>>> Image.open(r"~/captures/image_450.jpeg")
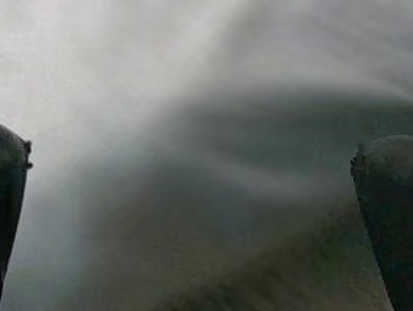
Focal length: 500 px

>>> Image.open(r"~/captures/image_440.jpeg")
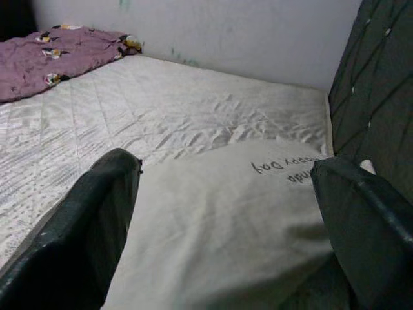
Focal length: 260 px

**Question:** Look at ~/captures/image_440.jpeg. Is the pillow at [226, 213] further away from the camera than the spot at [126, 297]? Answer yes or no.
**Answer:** yes

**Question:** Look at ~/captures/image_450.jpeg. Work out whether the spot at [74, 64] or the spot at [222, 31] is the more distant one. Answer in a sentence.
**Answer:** Of the spot at [74, 64] and the spot at [222, 31], the more remote from the camera is the spot at [222, 31].

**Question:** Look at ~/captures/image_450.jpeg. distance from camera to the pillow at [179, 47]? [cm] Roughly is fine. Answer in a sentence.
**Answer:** Relative to the camera, the pillow at [179, 47] sits at a depth of 23 cm.

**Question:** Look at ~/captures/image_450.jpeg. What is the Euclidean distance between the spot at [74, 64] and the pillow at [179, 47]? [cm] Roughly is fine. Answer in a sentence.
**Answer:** As the crow flies, the spot at [74, 64] to the pillow at [179, 47] is 5 cm.

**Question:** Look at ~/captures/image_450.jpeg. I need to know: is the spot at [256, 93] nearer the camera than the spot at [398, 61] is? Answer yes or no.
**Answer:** yes

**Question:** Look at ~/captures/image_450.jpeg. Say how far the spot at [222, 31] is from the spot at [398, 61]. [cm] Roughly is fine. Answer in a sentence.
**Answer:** Between the spot at [222, 31] and the spot at [398, 61], the distance is 11 cm.

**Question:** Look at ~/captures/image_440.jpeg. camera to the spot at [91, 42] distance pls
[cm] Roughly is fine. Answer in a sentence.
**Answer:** Along the camera's viewing axis, the spot at [91, 42] is 145 cm out.

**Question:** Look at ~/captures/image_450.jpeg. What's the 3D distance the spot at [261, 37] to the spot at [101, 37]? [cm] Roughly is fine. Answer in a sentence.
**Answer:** In the real scene, the spot at [261, 37] and the spot at [101, 37] are separated by 8 cm, point to point.

